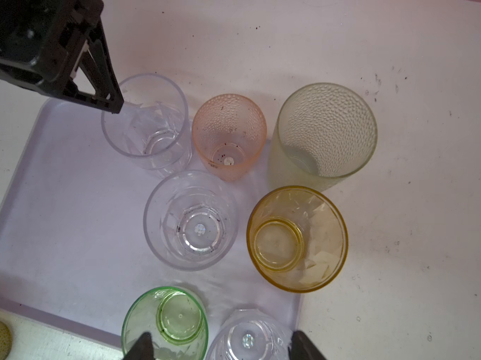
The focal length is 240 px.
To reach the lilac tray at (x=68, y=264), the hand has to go left.
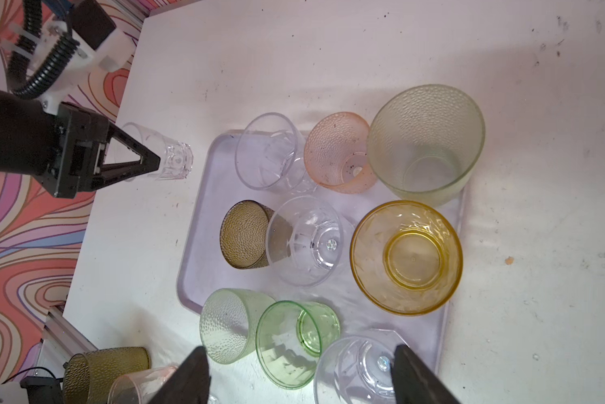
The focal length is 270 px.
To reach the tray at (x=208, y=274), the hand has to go left.
